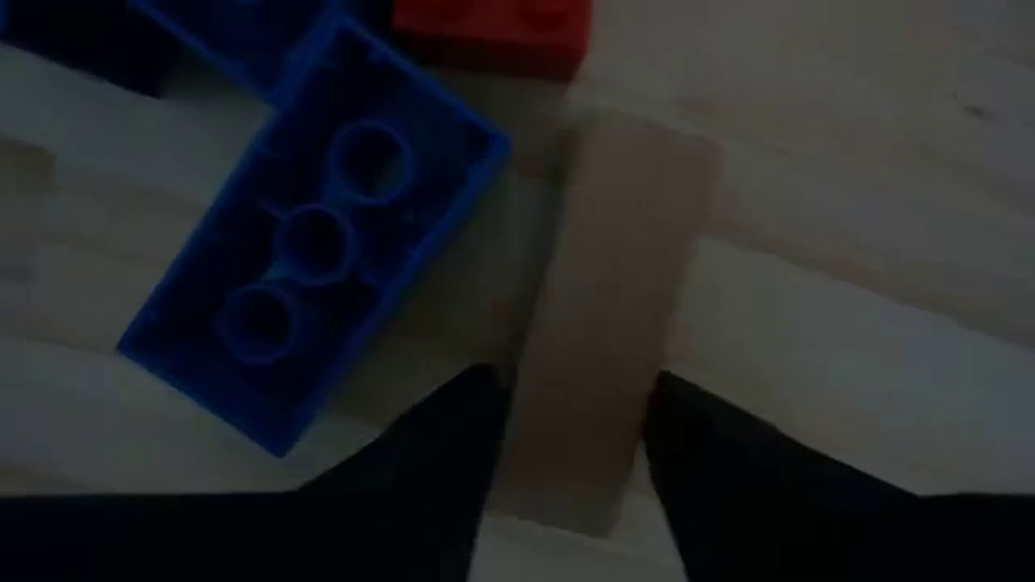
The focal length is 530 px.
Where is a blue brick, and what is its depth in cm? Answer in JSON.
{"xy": [372, 162], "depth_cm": 8.9}
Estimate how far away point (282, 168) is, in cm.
8.3
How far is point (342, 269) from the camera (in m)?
0.08
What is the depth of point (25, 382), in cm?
9.6
